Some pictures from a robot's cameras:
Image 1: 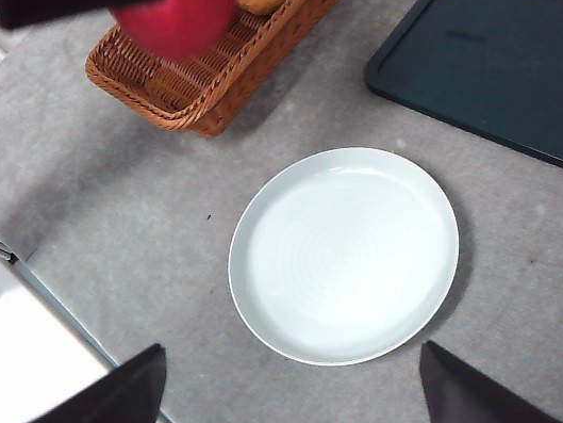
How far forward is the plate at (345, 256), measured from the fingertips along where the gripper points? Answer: Something like 255 millimetres.
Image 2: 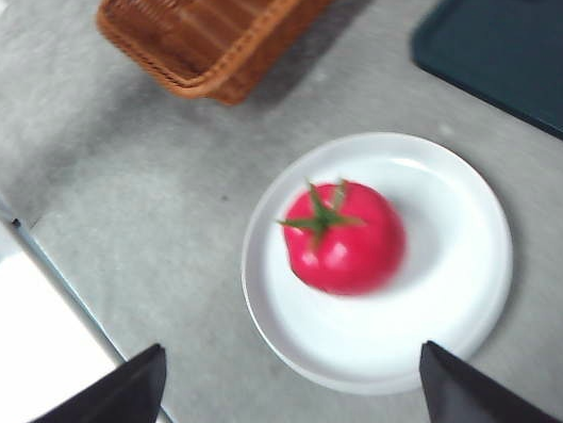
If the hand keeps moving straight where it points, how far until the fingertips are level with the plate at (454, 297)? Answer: Something like 177 millimetres.
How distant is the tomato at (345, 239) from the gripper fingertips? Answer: I estimate 175 millimetres.
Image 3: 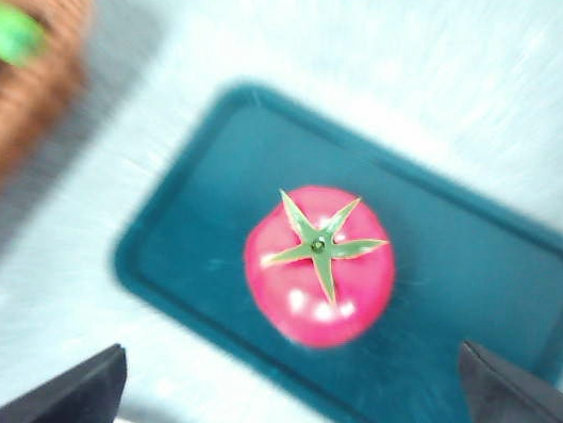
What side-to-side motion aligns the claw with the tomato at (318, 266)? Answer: 11 millimetres right, more or less.
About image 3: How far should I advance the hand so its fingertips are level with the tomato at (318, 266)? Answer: Approximately 98 millimetres.
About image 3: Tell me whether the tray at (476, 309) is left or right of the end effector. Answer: From what I can see, right.
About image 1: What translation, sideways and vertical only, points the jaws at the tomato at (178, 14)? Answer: It needs 60 millimetres left and 92 millimetres up.
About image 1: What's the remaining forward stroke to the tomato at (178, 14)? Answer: Close to 177 millimetres.
